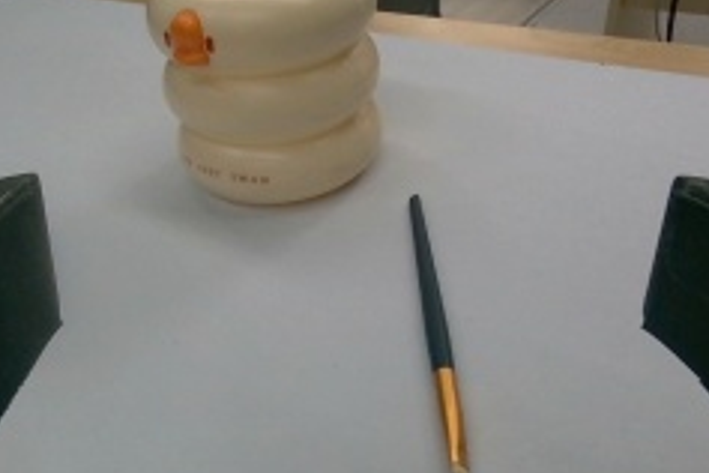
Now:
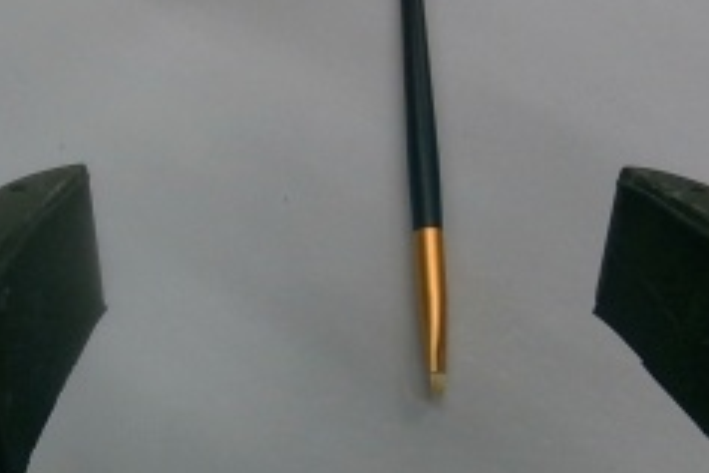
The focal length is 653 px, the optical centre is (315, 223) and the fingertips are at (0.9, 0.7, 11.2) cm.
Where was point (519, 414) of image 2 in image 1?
out of view
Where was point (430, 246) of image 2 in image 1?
[446, 382]
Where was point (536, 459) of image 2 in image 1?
out of view
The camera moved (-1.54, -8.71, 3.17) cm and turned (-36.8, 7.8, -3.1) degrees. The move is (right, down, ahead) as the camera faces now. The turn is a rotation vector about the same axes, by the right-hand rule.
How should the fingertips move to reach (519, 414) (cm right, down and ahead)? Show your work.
Match in image 1: out of view, so can't triangulate
Estimated depth ≈ 15.4 cm
Right of the camera = (x - centre x) * depth / focal length = (519 - 315) * 15.4 / 653 = 4.8 cm
Down from the camera = (y - centre y) * depth / focal length = (414 - 223) * 15.4 / 653 = 4.5 cm
Offset = (right, down, depth) - fingertips = (4.8, 4.5, 15.4) - (0.9, 0.7, 11.2) = (3.9, 3.8, 4.2) cm
Between the fingers? no
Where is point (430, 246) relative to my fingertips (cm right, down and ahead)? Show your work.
Match in image 1: (446, 382)
Lens distortion: small
Without the rotation = (446, 382) rotated by (36.8, -7.8, 3.1) degrees = (360, -50)
Parallax in y = -50 - 246 = -296 px
Pixels from centre = -50 - 223 = -273 px
Depth = (focal length * move down - pixels from centre * move ahead) / parallax = (653 * (-8.71) - (-273) * 3.17) / (-296) = (-5687.63 - (-865.41)) / (-296) = -4822.22 / (-296) = 16.3 cm
Right of the camera = (x - centre x) * depth / focal length = (430 - 315) * 16.3 / 653 = 2.9 cm
Down from the camera = (y - centre y) * depth / focal length = (246 - 223) * 16.3 / 653 = 0.6 cm
Offset = (right, down, depth) - fingertips = (2.9, 0.6, 16.3) - (0.9, 0.7, 11.2) = (2.0, -0.1, 5.1) cm
Between the fingers? no
